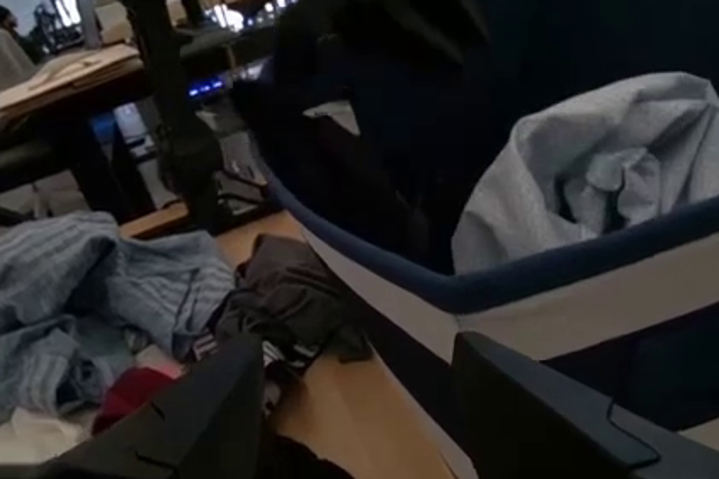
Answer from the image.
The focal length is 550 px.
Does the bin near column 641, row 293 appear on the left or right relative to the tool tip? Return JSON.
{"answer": "right"}
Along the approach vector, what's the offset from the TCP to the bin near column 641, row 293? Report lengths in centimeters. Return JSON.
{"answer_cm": 3.6}
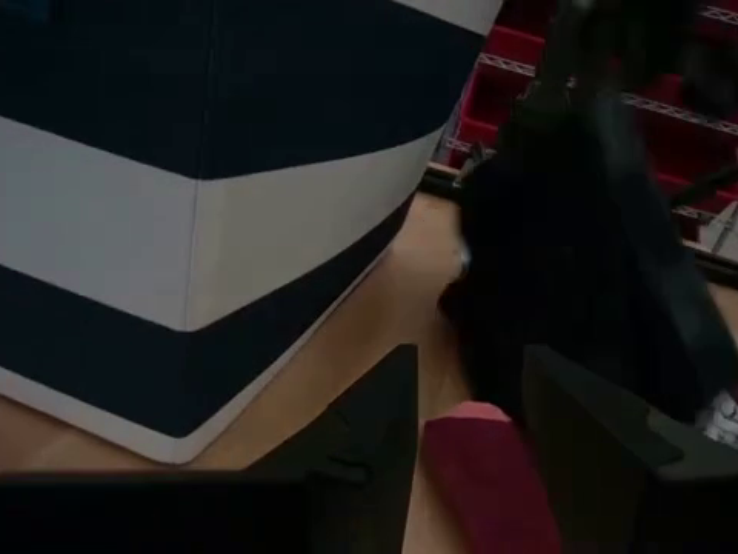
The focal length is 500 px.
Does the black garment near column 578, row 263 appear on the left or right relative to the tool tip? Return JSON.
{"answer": "right"}
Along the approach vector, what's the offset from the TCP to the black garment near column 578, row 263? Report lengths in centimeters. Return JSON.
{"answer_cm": 22.6}
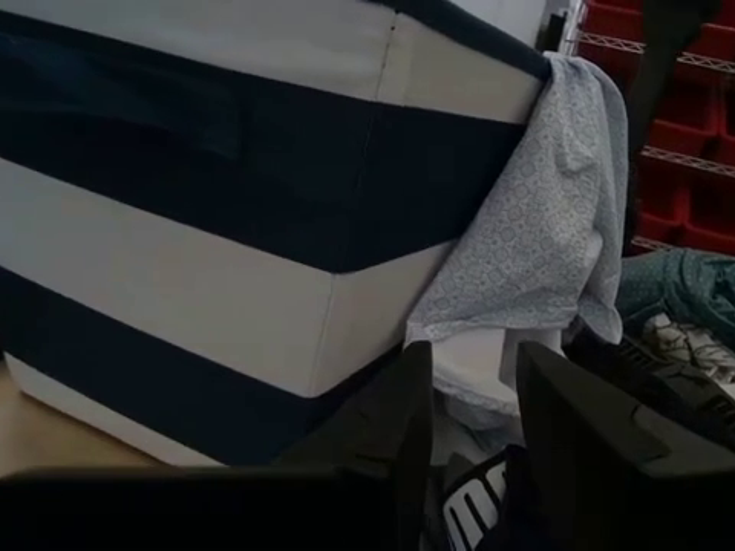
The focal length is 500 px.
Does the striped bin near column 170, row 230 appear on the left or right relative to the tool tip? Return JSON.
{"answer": "left"}
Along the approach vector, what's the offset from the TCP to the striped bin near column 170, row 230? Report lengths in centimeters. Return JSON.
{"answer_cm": 10.2}
